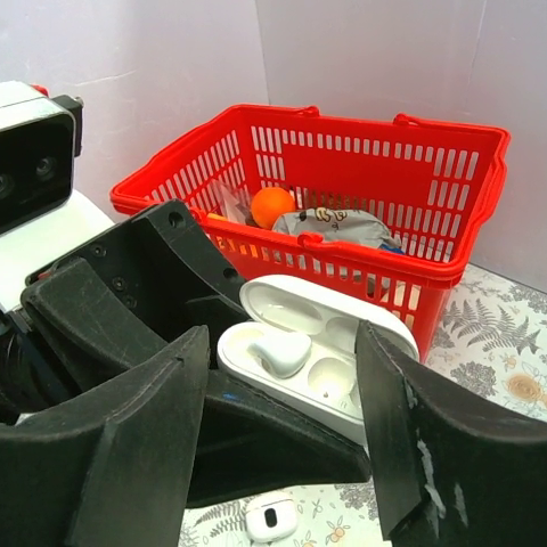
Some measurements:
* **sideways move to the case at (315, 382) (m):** 0.01 to the right
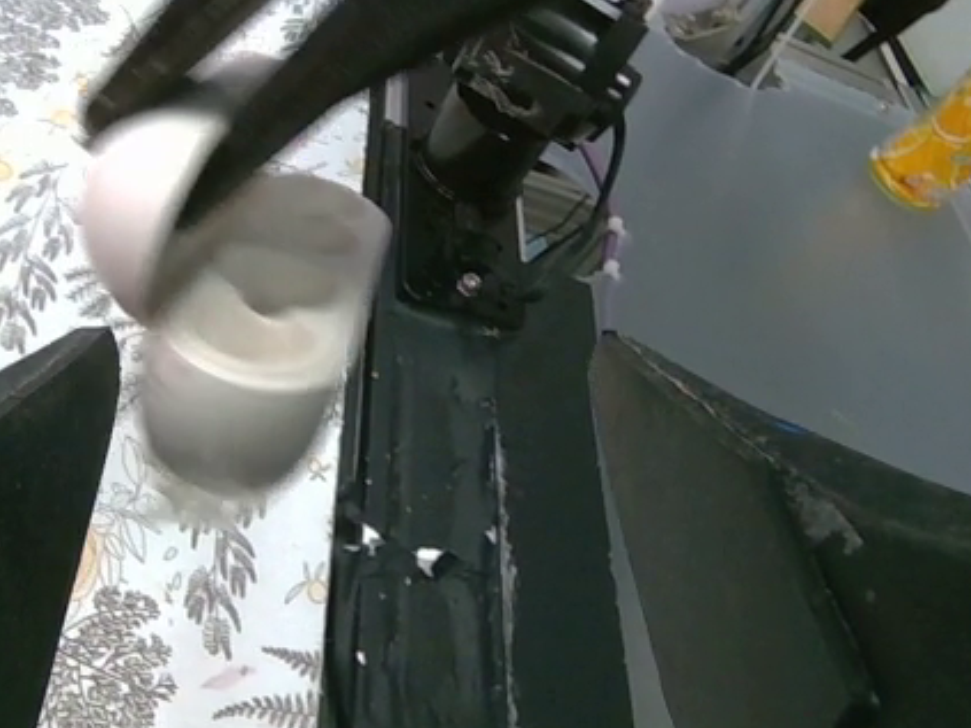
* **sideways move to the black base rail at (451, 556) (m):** 0.04 to the right
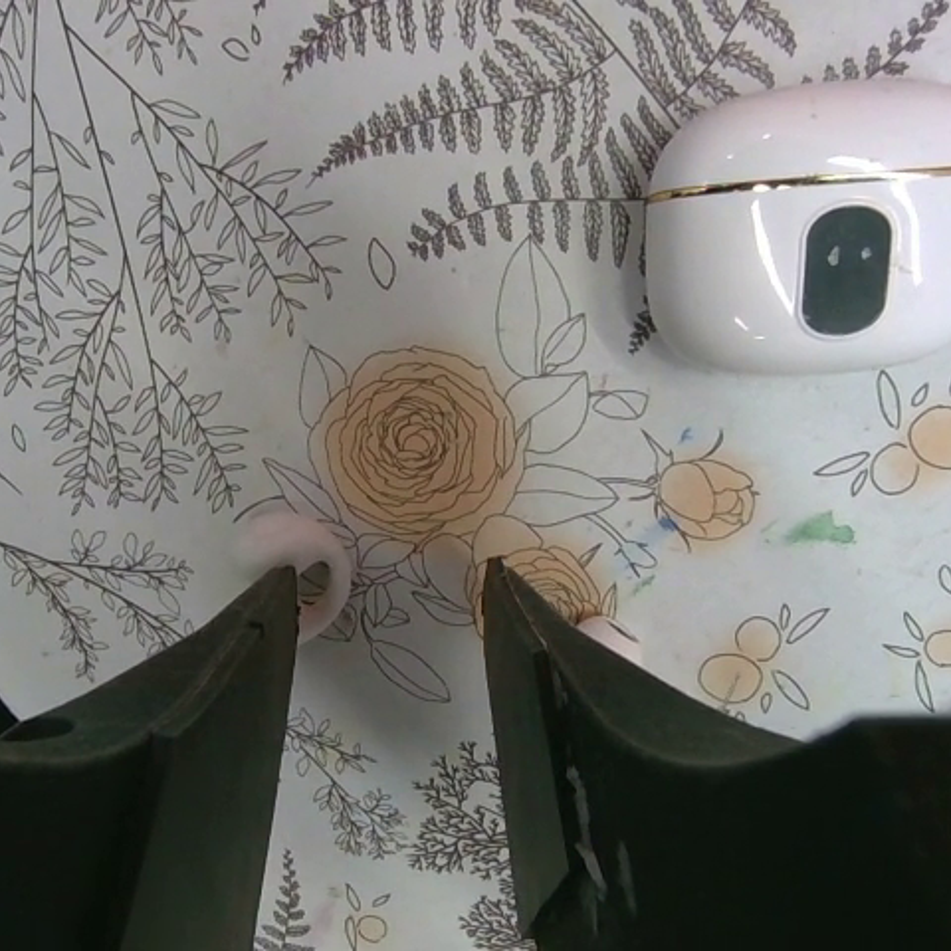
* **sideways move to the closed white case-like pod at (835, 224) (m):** 0.07 to the right
